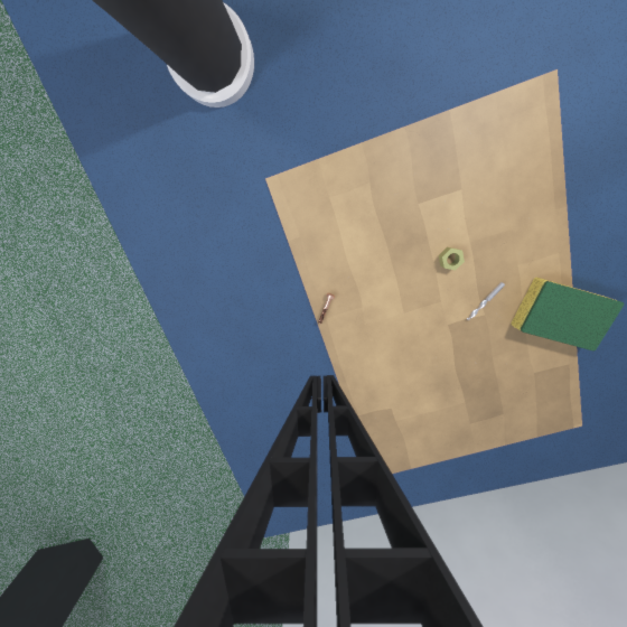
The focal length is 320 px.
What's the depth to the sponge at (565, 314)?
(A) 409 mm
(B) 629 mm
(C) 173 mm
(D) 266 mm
A
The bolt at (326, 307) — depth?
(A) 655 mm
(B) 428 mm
B
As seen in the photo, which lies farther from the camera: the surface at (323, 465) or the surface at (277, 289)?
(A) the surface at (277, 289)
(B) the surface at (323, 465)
B
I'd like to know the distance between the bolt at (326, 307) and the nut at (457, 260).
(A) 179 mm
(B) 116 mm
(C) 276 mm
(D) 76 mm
A
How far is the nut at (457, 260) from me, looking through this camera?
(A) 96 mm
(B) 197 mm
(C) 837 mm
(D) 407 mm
D
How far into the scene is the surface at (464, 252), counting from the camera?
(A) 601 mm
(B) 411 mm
B
